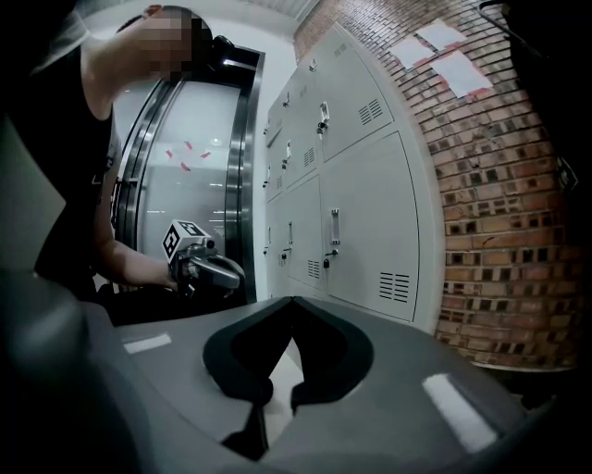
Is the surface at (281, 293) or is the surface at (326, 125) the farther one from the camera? the surface at (281, 293)
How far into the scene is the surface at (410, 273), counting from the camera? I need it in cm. 23.2 centimetres
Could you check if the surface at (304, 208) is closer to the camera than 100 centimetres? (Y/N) Y
